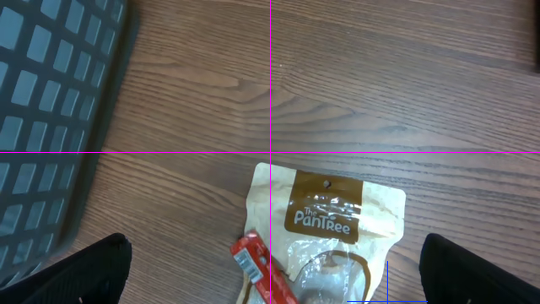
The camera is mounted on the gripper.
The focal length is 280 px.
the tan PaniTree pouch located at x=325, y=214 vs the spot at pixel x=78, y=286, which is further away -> The tan PaniTree pouch located at x=325, y=214.
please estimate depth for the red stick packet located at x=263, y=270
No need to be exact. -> Around 27cm.
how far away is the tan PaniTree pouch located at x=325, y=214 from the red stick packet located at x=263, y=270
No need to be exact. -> Around 8cm.
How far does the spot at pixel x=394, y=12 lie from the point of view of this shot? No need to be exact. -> Around 30cm.
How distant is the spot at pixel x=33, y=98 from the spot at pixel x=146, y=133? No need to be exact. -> Around 12cm.
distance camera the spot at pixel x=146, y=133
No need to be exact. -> Around 32cm.
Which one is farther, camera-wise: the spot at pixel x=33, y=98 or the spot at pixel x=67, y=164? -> The spot at pixel x=67, y=164.
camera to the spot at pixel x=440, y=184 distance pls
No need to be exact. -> Around 27cm.
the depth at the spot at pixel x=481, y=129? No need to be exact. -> Around 27cm.
